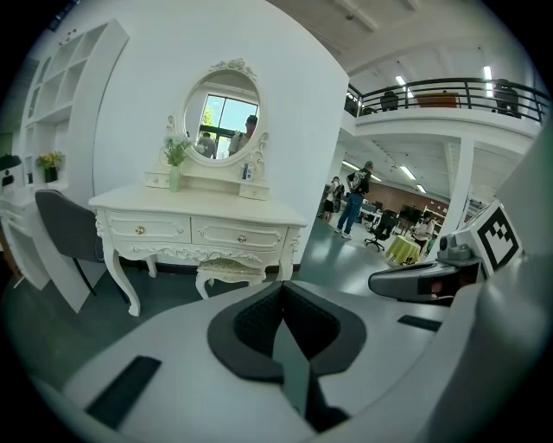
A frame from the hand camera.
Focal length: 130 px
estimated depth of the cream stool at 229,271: 65.4 cm
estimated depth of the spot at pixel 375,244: 320.3 cm
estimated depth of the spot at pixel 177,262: 91.6 cm
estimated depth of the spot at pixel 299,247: 125.9 cm
